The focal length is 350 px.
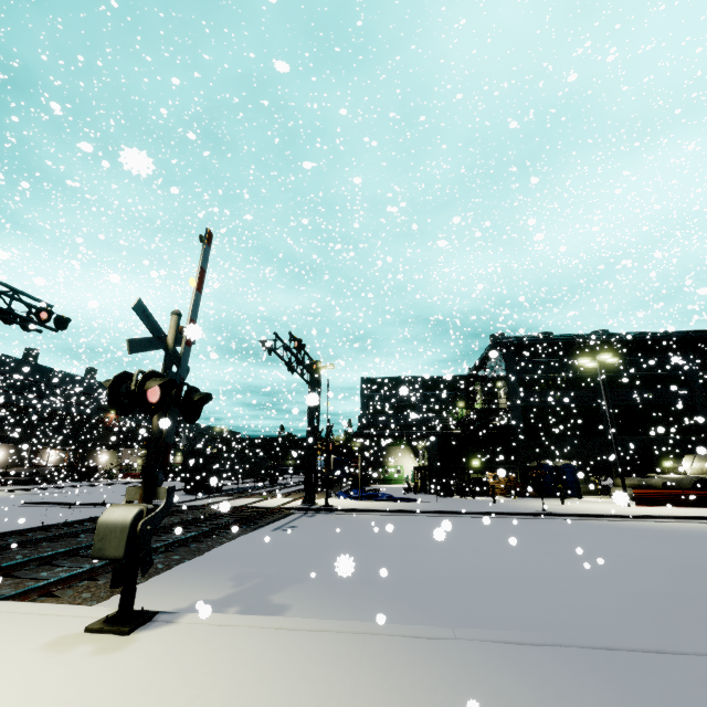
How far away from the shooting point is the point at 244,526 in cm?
1491

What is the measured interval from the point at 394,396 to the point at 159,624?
47.2 meters

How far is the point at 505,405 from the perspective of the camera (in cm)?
3559

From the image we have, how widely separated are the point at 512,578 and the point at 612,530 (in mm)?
10164

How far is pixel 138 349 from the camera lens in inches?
236

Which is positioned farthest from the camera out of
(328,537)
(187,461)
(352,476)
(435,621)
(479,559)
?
(352,476)

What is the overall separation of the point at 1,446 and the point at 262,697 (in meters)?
57.4

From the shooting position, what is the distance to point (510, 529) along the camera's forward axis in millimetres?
15391

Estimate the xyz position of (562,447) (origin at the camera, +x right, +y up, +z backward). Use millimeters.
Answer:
(19117, -8625, -32281)

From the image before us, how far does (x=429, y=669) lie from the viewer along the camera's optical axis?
13.8ft

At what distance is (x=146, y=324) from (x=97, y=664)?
4.75m

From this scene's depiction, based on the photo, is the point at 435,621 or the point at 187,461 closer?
the point at 435,621

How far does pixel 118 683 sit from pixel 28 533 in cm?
1328

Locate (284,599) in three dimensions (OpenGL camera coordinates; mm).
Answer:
(-1400, -4984, -7168)

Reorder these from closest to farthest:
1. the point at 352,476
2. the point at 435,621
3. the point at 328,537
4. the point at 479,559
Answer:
the point at 435,621 → the point at 479,559 → the point at 328,537 → the point at 352,476

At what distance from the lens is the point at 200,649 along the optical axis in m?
4.67

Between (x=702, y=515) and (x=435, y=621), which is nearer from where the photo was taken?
(x=435, y=621)

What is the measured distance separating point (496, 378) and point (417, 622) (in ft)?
118

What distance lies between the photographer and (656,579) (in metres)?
8.67

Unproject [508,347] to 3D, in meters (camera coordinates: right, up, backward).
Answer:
(15.00, 0.59, -34.16)

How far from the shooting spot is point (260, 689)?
381 cm

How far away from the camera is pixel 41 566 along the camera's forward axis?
8.98 m

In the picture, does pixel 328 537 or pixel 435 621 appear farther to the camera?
pixel 328 537
